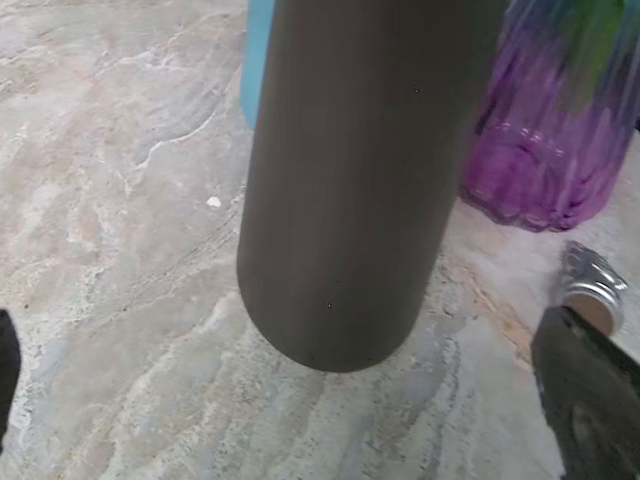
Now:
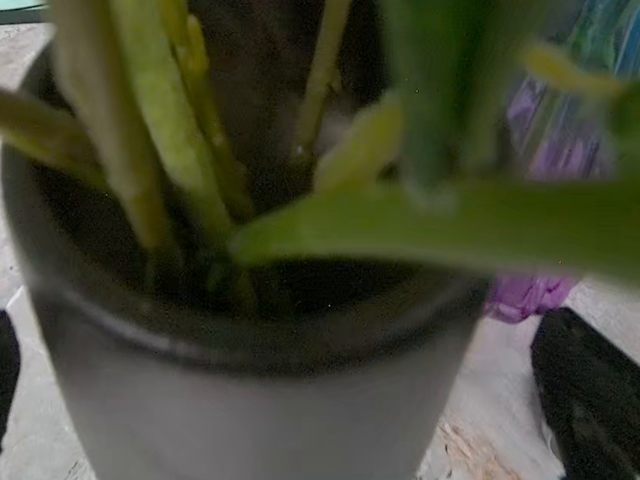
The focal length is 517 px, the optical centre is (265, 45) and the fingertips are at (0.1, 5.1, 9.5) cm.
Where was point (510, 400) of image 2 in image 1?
[532, 287]
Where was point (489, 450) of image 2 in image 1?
[510, 311]
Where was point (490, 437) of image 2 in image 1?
[511, 303]
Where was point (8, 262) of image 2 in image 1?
[151, 125]
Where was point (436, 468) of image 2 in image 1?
[465, 309]
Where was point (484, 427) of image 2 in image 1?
[507, 297]
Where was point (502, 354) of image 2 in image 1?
[528, 256]
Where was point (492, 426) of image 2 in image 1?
[515, 297]
